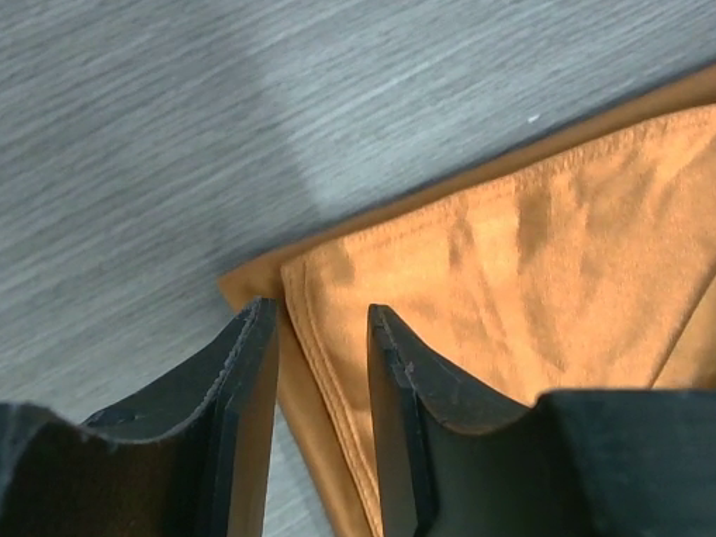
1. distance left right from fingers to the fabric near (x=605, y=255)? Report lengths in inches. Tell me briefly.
That's 4.1 inches to the right.
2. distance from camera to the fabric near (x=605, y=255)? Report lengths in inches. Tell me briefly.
Around 7.9 inches.
